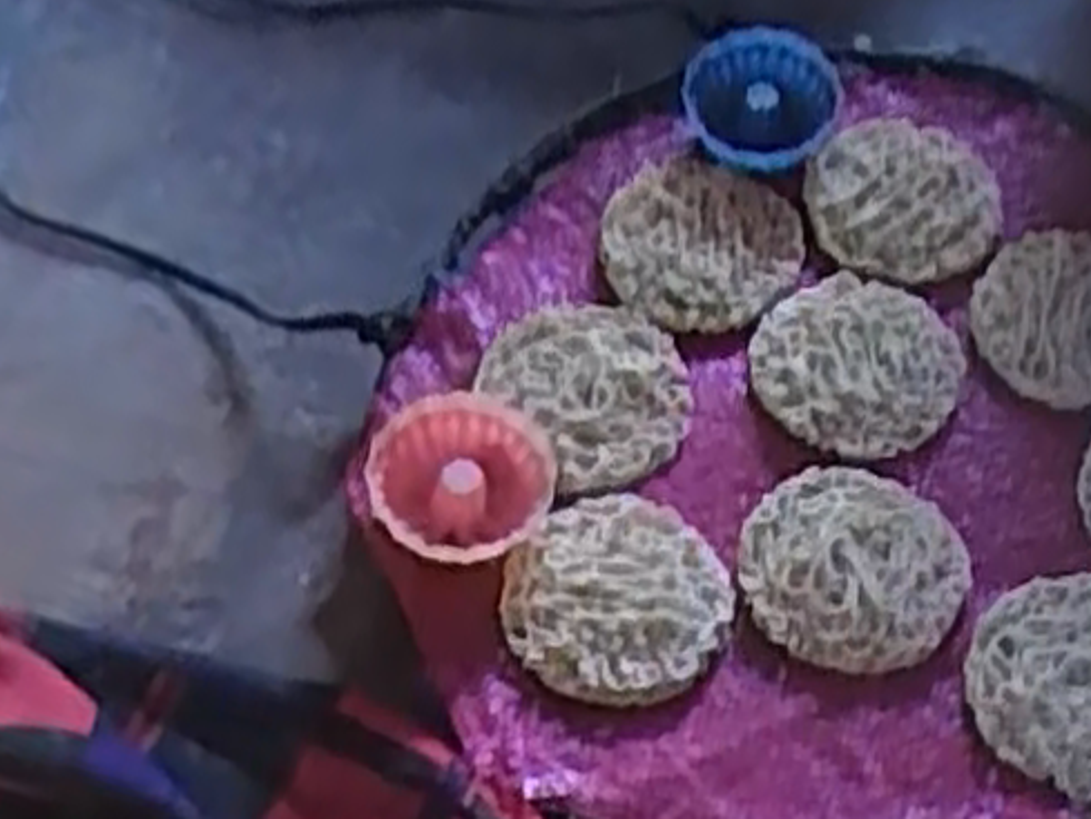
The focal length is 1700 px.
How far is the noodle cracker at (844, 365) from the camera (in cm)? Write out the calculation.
Opposite edges: (748, 365), (968, 365)
Actual size ≈ 8.2 cm
Size in the image = 968 - 748 = 220 px
Distance = focal length * actual size / size in the image = 1700 * 8.2 / 220 = 63.4 cm
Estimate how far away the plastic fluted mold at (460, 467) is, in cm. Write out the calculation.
Opposite edges: (363, 473), (557, 473)
Actual size ≈ 6.6 cm
Size in the image = 557 - 363 = 194 px
Distance = focal length * actual size / size in the image = 1700 * 6.6 / 194 = 57.8 cm
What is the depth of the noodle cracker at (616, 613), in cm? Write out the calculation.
Opposite edges: (499, 600), (736, 600)
Actual size ≈ 8.0 cm
Size in the image = 736 - 499 = 237 px
Distance = focal length * actual size / size in the image = 1700 * 8.0 / 237 = 57.4 cm
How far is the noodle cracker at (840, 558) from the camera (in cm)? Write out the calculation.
Opposite edges: (736, 570), (972, 570)
Actual size ≈ 8.2 cm
Size in the image = 972 - 736 = 236 px
Distance = focal length * actual size / size in the image = 1700 * 8.2 / 236 = 59.1 cm
